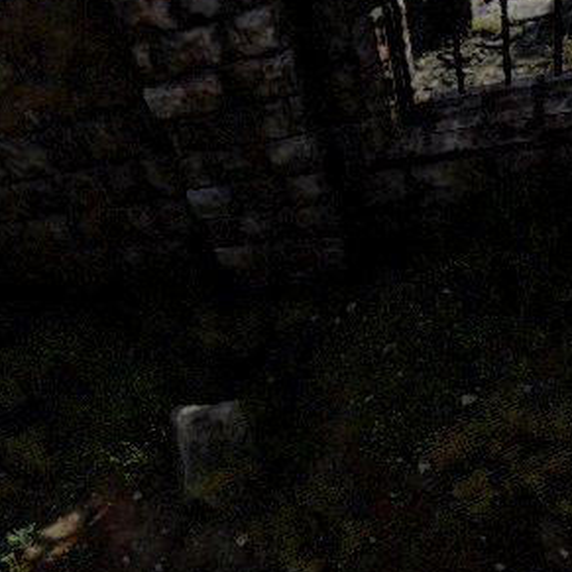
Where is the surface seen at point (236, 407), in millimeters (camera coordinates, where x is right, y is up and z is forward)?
(-457, -1142, 5585)

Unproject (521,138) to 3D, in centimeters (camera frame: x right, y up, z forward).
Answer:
(185, 110, 527)

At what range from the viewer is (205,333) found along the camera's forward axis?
6.54 meters

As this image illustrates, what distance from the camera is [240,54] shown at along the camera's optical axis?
5169 millimetres

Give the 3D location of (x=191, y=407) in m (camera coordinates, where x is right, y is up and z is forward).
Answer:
(-0.89, -1.17, 5.69)

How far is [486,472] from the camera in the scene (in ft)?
13.4

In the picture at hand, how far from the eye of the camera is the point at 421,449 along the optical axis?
4.51 metres

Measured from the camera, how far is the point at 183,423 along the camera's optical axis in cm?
557

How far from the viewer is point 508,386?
4.44 meters

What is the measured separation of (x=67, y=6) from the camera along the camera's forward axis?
568cm

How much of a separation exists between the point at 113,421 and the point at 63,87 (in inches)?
125

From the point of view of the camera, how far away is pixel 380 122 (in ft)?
18.3

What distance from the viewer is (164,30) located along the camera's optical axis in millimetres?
5231
